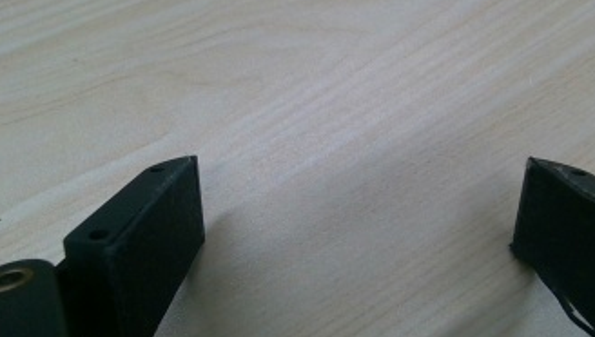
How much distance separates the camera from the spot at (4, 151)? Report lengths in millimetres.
125 mm
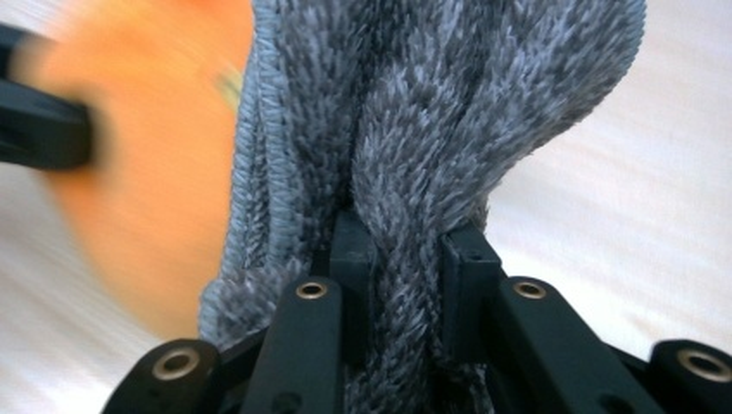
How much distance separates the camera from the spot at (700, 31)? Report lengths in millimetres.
283 mm
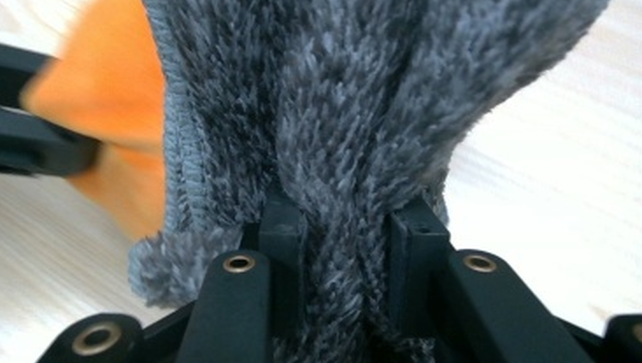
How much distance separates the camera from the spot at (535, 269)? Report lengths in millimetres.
185 mm
